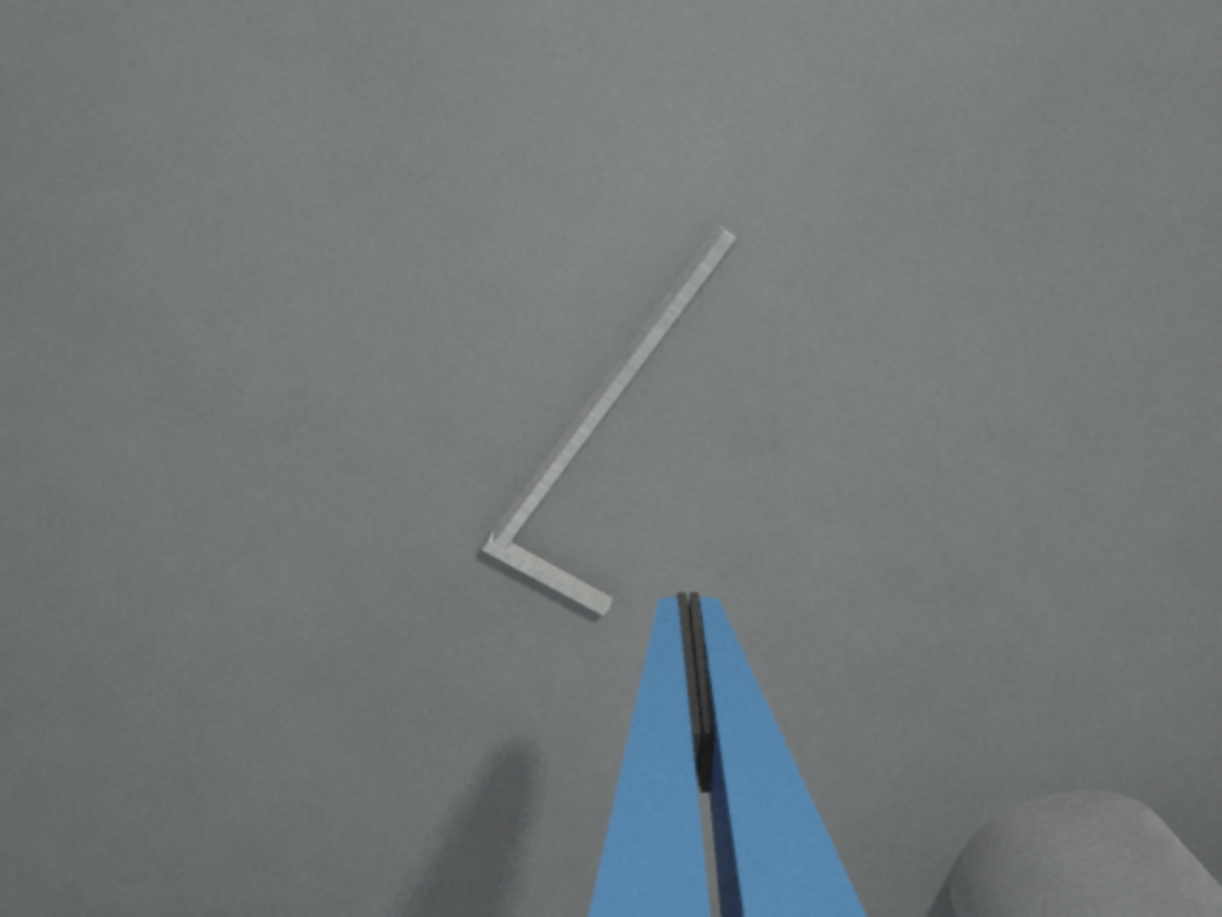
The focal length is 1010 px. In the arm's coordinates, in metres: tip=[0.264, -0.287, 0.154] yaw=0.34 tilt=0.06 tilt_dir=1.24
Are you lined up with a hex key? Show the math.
Hex key: at (594, 419)
Spot straight below the gripper: (650, 412)
Error right in the picture ~ -0.011 m
Error up in the picture ~ 0.001 m
Picture right, in the arm's axes = (cos(yaw), sin(yaw)) = (cos(0.34), sin(0.34)) = (0.943, 0.333)
Picture up, in the arm's axes = (-sin(yaw), cos(yaw)) = (-0.333, 0.943)
Move = error right * picture right + error up * picture up = -0.011 * (0.943, 0.333) + 0.001 * (-0.333, 0.943) = (-0.011, -0.003) m
New position = tip + move = (0.264, -0.287) + (-0.011, -0.003) = (0.253, -0.290) m
Distance to move = sqrt((-0.011)**2 + (-0.003)**2) = 0.011 m
Lined up (within 0.02 m)? 0.011 < 0.02, so yes
